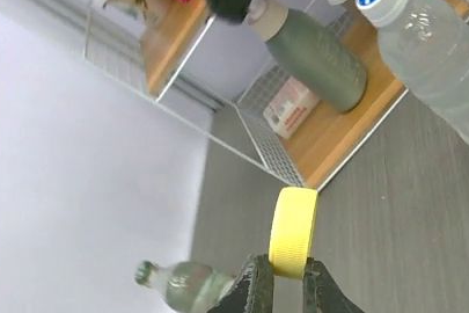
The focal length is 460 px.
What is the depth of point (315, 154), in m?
0.62
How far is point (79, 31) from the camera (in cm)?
81.4
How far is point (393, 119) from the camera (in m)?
0.55
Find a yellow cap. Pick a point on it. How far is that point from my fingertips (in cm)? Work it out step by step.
Where the fingertips would meet: pixel (288, 269), depth ≈ 14.9 cm
Yellow cap: pixel (293, 221), depth ≈ 13.6 cm
Forward = object depth − fingertip depth = 13.6 − 14.9 = -1.3 cm
Right of the fingertips ≈ 0.2 cm
Down from the fingertips ≈ -1.6 cm
Distance = √(forward² + right² + down²) = √((-1.3)² + 0.2² + (-1.6)²) = 2.1 cm
